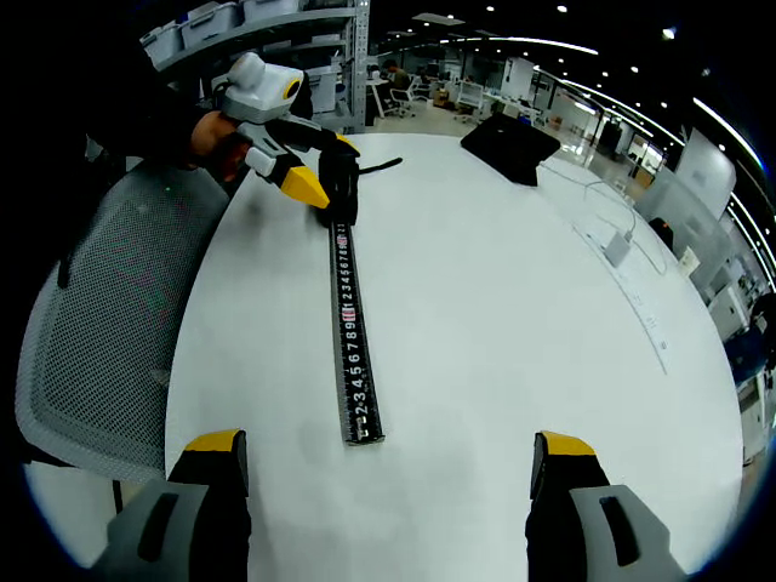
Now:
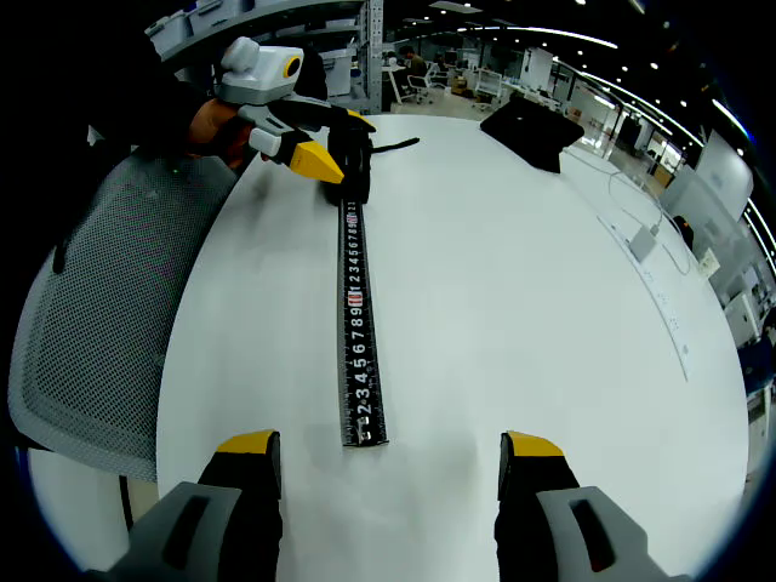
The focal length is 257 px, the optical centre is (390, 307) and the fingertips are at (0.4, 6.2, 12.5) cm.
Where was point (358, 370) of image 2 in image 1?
[354, 377]
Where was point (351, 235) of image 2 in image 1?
[341, 256]
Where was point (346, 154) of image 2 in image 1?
[335, 181]
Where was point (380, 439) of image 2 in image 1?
[376, 435]
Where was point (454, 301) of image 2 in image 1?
[437, 314]
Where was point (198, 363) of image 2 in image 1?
[203, 377]
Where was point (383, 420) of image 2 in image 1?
[379, 420]
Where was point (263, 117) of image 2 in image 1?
[260, 136]
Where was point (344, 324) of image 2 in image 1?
[340, 337]
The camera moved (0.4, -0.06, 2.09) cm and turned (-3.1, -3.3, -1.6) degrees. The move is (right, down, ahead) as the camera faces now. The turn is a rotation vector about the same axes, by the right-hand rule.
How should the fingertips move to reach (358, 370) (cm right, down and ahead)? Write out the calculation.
In image 1: (354, 377)
Lens distortion: small
Without the rotation = (354, 377) rotated by (3.1, 3.3, 1.6) degrees = (368, 361)
Parallax in x = 368 − 358 = 10 px
Pixels from centre = 368 − 390 = -22 px
Depth = (focal length × move right − pixels from centre × move ahead) / parallax = (257 × 0.4 − (-22) × 2.09) / 10 = (102.8 − (-45.98)) / 10 = 148.78 / 10 = 14.9 cm
Right of the camera = (x − centre x) × depth / focal length = (358 − 390) × 14.9 / 257 = -1.9 cm
Down from the camera = (y − centre y) × depth / focal length = (370 − 307) × 14.9 / 257 = 3.7 cm
From the fingertips = (right, down, depth) − fingertips = (-1.9, 3.7, 14.9) − (0.4, 6.2, 12.5) = (-2.3, -2.5, 2.4) cm
Between the fingers? no
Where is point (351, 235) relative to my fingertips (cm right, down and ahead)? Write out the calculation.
In image 1: (341, 256)
Lens distortion: small
Without the rotation = (341, 256) rotated by (3.1, 3.3, 1.6) degrees = (357, 241)
Parallax in x = 357 − 351 = 6 px, too small to triangulate
Depth by eye ≈ 22.5 cm
Right of the camera ≈ -3.6 cm
Down from the camera ≈ -6.5 cm
From the fingertips = (right, down, depth) − fingertips = (-3.6, -6.5, 22.5) − (0.4, 6.2, 12.5) = (-4.0, -12.7, 10.0) cm
Between the fingers? no
